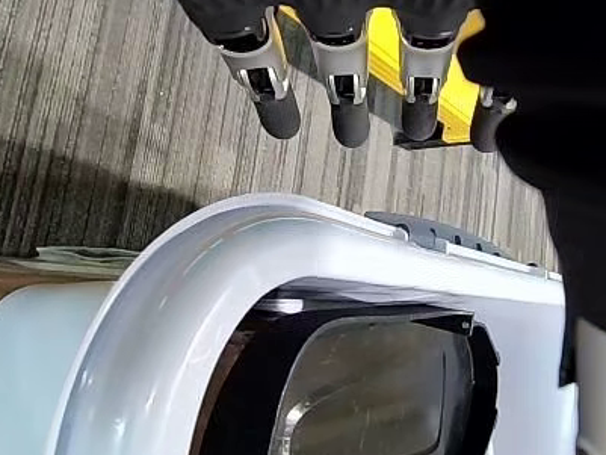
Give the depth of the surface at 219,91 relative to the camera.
66.2 centimeters
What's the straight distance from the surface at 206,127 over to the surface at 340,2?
58.4 centimeters
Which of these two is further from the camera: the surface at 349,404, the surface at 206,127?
The surface at 206,127
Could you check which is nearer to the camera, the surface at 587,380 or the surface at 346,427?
The surface at 587,380
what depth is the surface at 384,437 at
29.6 centimeters
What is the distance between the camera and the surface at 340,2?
8.5 centimeters
